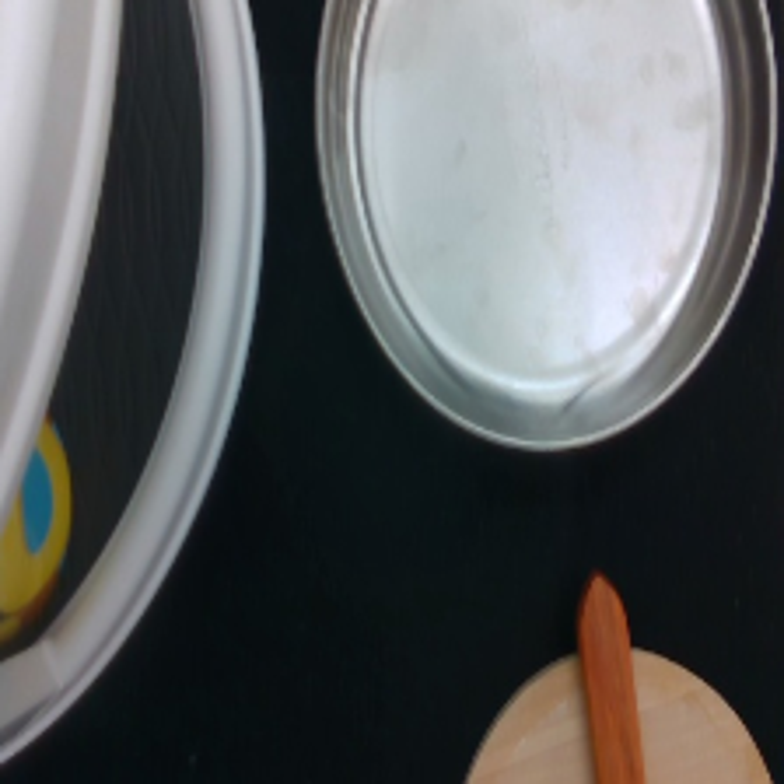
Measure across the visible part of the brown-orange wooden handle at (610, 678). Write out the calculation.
Real span ≈ 1.7 cm
Opposite edges: (582, 682), (630, 677)
Apparent span = √((630 − 582)² + (682 − 677)²) = 48 px
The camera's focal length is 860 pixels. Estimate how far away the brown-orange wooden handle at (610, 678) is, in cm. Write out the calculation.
Depth = focal length × real span ÷ apparent span = 860 × 1.7 ÷ 48 = 30.5 cm
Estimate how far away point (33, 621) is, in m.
0.315
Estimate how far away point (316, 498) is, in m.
0.321
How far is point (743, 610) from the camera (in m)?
0.320
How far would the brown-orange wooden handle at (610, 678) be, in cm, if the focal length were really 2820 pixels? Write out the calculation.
Depth = focal length × real span ÷ apparent span = 2820 × 1.7 ÷ 48 = 99.9 cm
